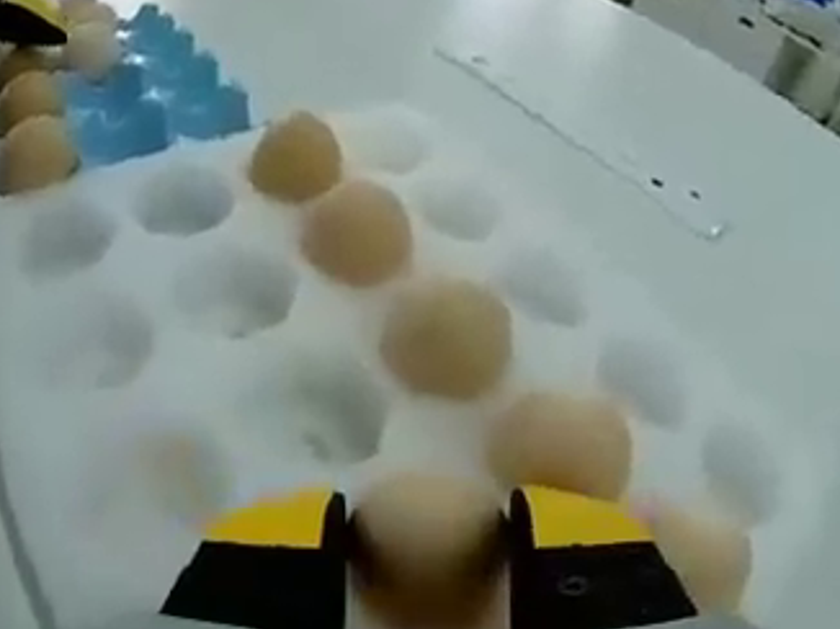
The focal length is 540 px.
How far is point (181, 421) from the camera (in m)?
0.137
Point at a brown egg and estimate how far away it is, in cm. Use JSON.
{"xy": [449, 346], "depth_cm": 15.9}
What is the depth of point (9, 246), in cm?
16.3
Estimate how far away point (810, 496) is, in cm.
15.0
